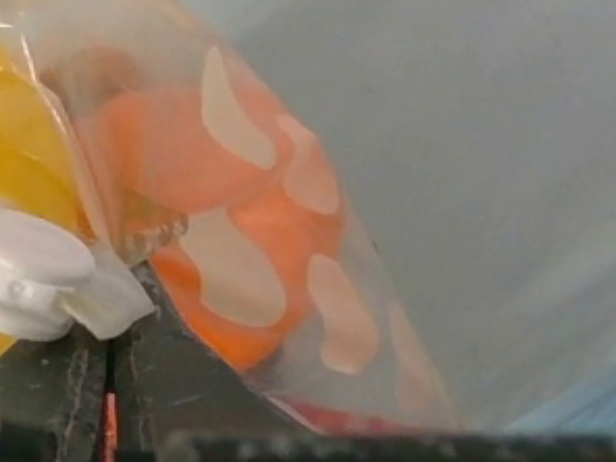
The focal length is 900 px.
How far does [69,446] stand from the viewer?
7.3cm

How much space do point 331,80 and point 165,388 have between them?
0.321 meters

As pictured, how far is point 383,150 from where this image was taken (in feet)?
1.258

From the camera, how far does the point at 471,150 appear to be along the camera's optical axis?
0.384 meters

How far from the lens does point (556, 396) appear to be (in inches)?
13.48

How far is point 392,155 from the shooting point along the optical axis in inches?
15.07

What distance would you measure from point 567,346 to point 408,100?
11.6 centimetres

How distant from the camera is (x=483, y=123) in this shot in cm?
38.9

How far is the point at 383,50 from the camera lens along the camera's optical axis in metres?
0.404

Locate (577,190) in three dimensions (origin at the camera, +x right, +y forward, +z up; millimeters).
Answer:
(101, 378, 17)

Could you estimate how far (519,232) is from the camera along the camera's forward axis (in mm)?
369

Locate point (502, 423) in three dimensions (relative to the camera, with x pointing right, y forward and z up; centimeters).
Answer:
(6.5, 33.8, -6.6)

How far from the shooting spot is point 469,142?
386 mm

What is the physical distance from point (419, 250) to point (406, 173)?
34mm

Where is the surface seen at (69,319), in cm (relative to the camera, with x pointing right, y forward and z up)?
(-2.8, 10.4, -1.1)
